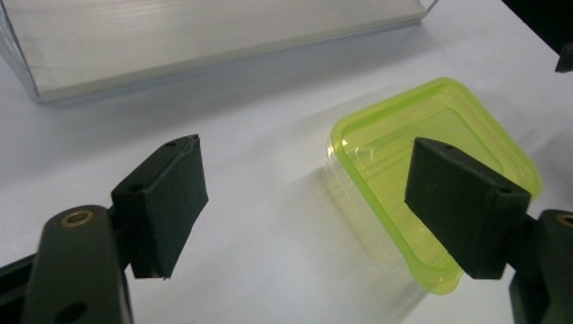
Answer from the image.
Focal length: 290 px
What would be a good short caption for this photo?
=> Robot gripper over a lidded container
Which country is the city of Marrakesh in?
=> Morocco
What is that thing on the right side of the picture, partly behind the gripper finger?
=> It's a clear plastic container with a yellow-green lid.
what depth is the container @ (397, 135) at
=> 254 mm.
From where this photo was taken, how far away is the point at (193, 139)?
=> 101 mm.
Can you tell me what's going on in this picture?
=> Two dark gripper fingers are open above a white surface, with a green-lidded plastic container near the right finger and part of a clear-sided object at the top.
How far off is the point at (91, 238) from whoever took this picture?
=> 61 mm.
